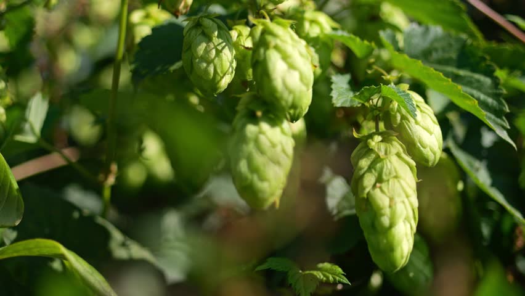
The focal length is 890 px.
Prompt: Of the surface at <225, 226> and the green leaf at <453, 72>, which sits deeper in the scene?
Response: That's the surface at <225, 226>.

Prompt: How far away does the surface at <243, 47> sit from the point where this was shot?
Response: 0.295 m, roughly.

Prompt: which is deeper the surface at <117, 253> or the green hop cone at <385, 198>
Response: The surface at <117, 253> is further away.

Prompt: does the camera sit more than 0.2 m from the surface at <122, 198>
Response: Yes.

